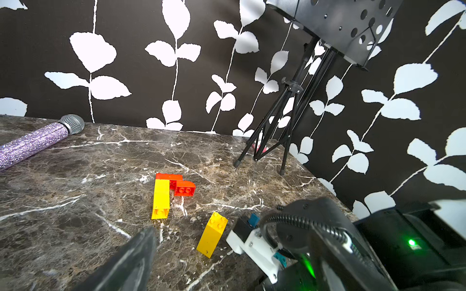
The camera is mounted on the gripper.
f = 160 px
### If you average the pixel positions of the yellow brick near (214, 229) and the microphone near (65, 126), is the result to the right or left of the yellow brick near (214, 229)?
left

### A tight bounding box around the yellow brick near (214, 229) must grow to also include the microphone near (65, 126). Which side edge has to be pushed outward, the right or left one?
left

### Which of the microphone near (65, 126) or the yellow brick near (214, 229) sits with a smaller gap to the image's lower border?
the yellow brick

### If each object's y is its pixel distance from the top edge of the image, which is farther from zero, the yellow brick near (214, 229) or the microphone near (65, 126)?
the yellow brick

